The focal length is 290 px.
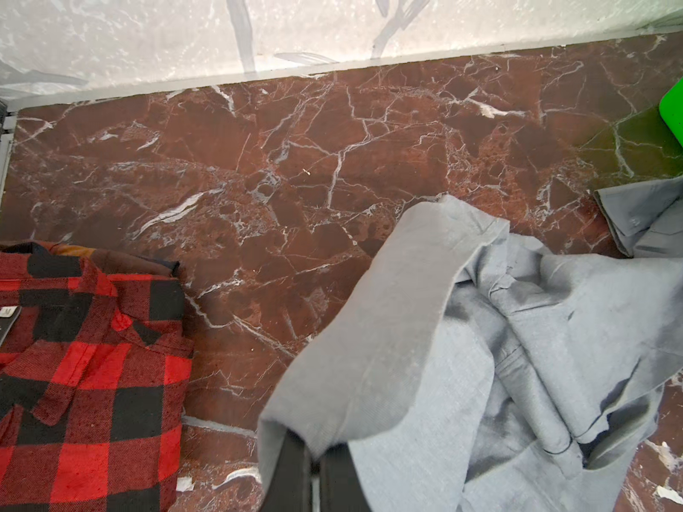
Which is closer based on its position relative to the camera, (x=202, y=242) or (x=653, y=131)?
(x=202, y=242)

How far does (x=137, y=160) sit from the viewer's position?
0.367 m

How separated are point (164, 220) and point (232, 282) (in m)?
0.119

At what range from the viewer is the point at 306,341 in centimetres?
32.1

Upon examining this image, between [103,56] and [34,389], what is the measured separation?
0.408m

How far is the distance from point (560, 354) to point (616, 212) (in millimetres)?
230

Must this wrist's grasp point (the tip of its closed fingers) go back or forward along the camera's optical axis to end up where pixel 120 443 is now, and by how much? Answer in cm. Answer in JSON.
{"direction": "forward", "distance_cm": 12.7}

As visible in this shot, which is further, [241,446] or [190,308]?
[190,308]

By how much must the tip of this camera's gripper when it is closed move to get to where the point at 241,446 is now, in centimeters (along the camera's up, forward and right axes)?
(-13.1, 19.1, -9.4)

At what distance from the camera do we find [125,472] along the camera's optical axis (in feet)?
0.721

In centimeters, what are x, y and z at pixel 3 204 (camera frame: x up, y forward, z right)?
(6.2, 33.3, -43.4)

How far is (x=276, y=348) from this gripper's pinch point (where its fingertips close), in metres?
0.235

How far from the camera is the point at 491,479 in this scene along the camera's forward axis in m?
0.275

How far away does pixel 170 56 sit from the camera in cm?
40.0

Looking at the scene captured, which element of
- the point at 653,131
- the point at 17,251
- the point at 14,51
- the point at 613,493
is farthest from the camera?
the point at 653,131

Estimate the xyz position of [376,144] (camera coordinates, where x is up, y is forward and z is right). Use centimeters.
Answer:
(14.5, 40.4, 4.6)

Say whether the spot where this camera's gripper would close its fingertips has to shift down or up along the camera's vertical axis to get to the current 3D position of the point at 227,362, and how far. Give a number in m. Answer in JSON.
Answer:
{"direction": "down", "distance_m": 0.059}

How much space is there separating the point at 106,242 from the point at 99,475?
235 mm

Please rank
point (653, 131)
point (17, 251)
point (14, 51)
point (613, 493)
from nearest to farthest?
point (17, 251)
point (613, 493)
point (14, 51)
point (653, 131)

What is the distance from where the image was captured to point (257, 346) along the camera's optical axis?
31.4 cm

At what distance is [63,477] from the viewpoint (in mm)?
209

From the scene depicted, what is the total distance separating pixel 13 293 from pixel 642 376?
581 millimetres

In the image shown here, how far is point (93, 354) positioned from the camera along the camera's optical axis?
0.237 meters

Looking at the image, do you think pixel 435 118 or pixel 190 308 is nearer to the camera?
pixel 190 308

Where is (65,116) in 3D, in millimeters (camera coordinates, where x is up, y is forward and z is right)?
(186, 378, -393)

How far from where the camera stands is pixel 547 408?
275 mm

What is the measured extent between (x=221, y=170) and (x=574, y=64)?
1.828 feet
